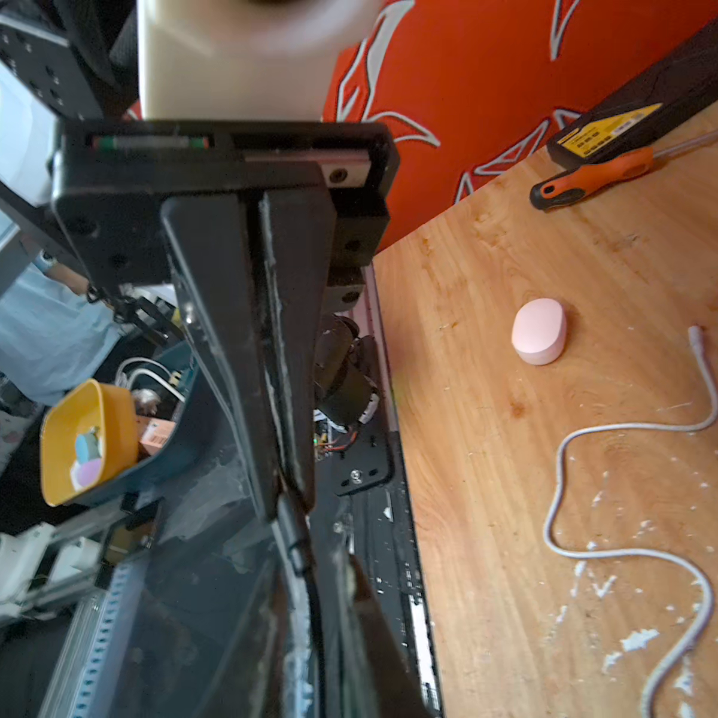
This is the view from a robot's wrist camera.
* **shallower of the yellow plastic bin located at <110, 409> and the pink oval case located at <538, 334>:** pink oval case
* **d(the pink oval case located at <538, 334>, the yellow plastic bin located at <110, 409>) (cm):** 60.7
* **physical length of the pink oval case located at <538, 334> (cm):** 6.1
